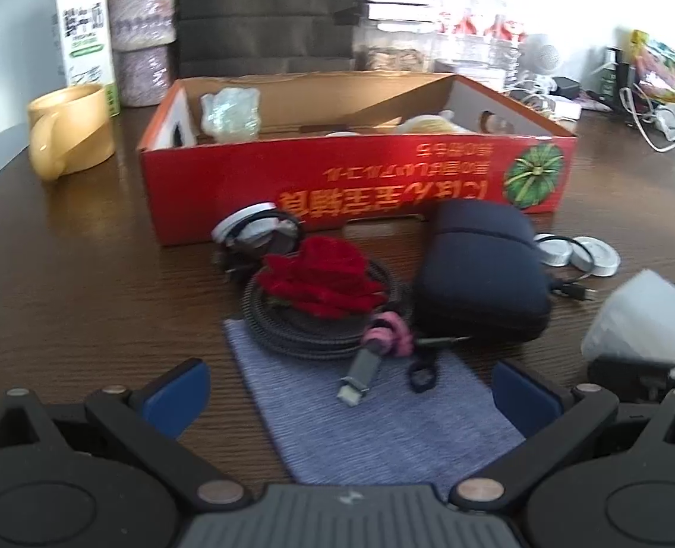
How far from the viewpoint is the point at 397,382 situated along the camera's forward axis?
0.641 feet

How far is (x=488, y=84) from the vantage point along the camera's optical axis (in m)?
0.62

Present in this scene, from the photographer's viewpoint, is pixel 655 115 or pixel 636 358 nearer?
pixel 636 358

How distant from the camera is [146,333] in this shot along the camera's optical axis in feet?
0.74

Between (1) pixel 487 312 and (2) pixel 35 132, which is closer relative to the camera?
(1) pixel 487 312

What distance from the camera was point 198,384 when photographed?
0.12 meters

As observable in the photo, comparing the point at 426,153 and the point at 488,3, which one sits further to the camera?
the point at 488,3

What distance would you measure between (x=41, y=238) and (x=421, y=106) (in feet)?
1.42

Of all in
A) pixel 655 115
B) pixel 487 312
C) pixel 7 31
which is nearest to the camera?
pixel 487 312

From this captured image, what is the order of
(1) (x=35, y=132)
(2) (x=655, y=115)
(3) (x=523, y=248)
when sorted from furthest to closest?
(2) (x=655, y=115), (1) (x=35, y=132), (3) (x=523, y=248)

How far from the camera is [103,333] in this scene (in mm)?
223

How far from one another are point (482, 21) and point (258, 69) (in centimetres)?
38.7

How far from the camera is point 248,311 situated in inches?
8.81

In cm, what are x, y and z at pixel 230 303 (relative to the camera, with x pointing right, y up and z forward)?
(-6.0, -1.7, 24.7)

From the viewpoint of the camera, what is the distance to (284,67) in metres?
0.59

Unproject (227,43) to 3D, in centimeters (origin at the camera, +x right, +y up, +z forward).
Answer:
(-16.2, 33.1, 56.6)

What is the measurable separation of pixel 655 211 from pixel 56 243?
55.3 centimetres

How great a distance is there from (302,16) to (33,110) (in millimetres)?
388

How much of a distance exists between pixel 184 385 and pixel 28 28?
2.729 ft

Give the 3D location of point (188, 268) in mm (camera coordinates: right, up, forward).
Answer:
(-95, 3, 273)

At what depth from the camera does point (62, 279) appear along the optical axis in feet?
0.85

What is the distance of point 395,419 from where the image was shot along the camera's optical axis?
0.587ft

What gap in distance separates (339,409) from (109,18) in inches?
24.48
